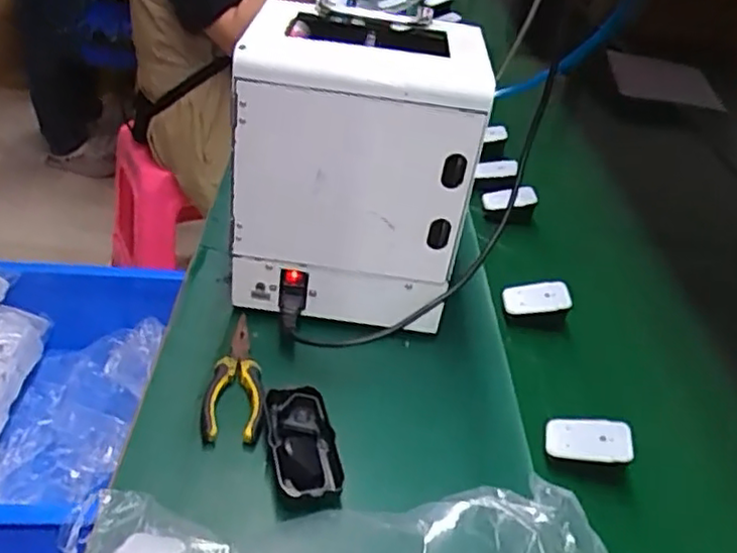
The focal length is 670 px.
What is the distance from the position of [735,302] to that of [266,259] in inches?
38.52

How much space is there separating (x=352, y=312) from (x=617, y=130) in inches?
40.79

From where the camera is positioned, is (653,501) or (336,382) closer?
(336,382)

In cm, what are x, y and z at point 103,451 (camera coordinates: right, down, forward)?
(-30.8, 20.3, 76.8)

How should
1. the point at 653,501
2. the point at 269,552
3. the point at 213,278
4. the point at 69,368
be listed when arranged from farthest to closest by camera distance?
the point at 653,501 > the point at 69,368 > the point at 213,278 > the point at 269,552

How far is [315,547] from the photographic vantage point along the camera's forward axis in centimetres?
47.4

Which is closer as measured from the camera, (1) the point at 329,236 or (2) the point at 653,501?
(1) the point at 329,236

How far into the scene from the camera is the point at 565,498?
1.283ft

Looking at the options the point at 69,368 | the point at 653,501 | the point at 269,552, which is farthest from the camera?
the point at 653,501

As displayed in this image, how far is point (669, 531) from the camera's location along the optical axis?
1.21m

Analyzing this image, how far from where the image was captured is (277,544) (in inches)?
18.79

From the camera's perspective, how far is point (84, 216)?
2.37m

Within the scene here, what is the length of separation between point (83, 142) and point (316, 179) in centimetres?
197.5

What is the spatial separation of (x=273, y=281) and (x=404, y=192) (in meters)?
0.17

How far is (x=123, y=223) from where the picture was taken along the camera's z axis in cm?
166.0

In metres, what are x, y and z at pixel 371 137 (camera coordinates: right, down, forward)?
(0.002, -0.115, 0.561)

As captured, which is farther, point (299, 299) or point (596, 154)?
point (596, 154)

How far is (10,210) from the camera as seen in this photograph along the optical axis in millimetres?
2385

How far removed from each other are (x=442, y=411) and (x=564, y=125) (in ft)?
3.33

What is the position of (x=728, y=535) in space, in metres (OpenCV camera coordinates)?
(0.621, 0.447, 1.192)

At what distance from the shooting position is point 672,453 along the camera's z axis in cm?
123.6

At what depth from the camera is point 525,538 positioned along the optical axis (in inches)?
15.49

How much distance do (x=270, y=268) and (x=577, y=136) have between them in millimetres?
1057
